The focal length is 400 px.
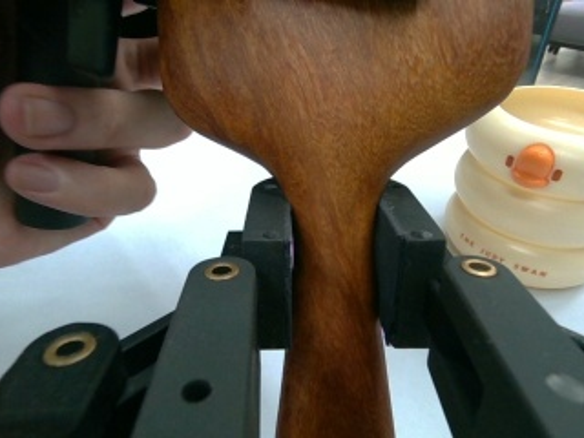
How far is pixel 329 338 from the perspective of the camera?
0.086 meters

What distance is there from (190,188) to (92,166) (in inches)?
8.62

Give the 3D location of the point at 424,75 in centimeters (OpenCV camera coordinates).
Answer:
(2.8, -3.0, 8.3)

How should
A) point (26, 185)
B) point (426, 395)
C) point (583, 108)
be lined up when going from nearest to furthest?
point (26, 185)
point (426, 395)
point (583, 108)

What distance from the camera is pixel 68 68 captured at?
0.124 m

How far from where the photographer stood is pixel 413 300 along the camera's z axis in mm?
78

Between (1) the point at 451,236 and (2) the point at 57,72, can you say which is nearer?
(2) the point at 57,72

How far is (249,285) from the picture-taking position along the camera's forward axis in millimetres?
68

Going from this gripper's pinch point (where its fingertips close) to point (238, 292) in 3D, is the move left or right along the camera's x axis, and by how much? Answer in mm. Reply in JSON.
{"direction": "left", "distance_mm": 20}

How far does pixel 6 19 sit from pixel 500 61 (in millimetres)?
137

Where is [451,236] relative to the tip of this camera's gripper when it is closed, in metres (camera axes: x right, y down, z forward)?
(0.098, 0.005, 0.155)

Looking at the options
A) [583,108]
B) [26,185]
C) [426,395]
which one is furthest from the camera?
[583,108]

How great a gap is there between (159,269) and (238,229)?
0.064 metres

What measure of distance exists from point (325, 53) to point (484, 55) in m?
0.034

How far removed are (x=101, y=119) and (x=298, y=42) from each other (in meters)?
0.070

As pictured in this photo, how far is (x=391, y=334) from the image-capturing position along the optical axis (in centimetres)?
8.3

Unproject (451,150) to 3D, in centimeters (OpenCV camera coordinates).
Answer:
(16.2, -6.9, 39.9)

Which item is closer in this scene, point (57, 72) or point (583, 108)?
point (57, 72)

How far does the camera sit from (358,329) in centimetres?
8.6

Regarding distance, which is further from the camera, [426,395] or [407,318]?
[426,395]

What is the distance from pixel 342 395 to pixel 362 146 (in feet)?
0.177

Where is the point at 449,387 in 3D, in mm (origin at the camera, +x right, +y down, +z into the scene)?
(28, 30, 70)

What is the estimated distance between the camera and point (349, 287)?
8.8 cm

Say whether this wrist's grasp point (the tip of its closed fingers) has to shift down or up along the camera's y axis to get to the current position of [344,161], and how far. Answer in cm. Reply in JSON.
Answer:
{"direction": "up", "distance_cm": 1.9}

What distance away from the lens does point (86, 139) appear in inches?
4.71

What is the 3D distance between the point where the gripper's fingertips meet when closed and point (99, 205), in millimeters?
77

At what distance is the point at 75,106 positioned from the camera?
0.114m
